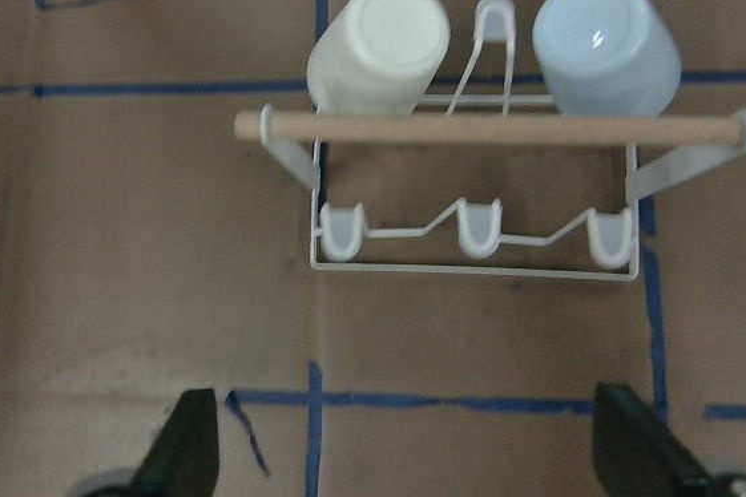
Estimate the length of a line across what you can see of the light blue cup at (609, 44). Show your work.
True size ≈ 7.6 cm
Endpoints: (533, 44), (674, 44)
Apparent size = 674 - 533 = 141 px
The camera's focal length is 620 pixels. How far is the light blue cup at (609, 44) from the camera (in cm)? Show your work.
Depth = focal length · true size / apparent size = 620 · 7.6 / 141 = 33.4 cm
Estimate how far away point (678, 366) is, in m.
0.419
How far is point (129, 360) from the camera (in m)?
0.458
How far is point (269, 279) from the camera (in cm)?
45.9
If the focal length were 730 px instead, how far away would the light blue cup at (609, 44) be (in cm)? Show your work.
Depth = focal length · true size / apparent size = 730 · 7.6 / 141 = 39.3 cm
